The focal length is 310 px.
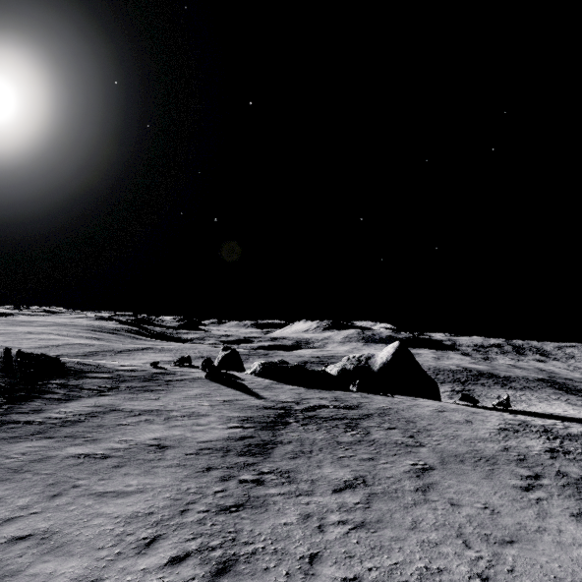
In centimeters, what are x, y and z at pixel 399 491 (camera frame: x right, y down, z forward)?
(406, 754, 1159)

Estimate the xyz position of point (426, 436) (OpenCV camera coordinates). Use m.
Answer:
(7.87, 8.56, 18.09)

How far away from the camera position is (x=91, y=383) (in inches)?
881

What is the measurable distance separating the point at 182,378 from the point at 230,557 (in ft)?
69.6

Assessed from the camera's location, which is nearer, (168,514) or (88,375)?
(168,514)

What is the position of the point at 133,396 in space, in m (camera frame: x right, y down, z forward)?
(-10.38, 7.11, 20.80)

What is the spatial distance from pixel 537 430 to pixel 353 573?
68.8 feet

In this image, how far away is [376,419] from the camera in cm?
2062

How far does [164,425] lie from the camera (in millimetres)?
16533

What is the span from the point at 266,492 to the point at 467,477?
868 cm

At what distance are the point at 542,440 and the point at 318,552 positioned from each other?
18.3 m

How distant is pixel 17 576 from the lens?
6774mm

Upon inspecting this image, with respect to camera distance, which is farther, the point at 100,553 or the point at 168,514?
the point at 168,514

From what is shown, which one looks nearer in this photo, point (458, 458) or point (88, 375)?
point (458, 458)

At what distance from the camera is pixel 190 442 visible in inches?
577

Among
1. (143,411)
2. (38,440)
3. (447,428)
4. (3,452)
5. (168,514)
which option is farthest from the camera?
(447,428)

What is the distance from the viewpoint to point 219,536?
27.8 ft

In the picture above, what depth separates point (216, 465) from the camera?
41.4 feet

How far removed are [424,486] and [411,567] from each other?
16.2 ft

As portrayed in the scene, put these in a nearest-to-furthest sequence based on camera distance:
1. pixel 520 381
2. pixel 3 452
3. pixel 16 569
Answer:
pixel 16 569
pixel 3 452
pixel 520 381

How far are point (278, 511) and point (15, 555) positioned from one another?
655 cm

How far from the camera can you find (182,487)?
10825 millimetres

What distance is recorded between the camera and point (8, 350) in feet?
82.2
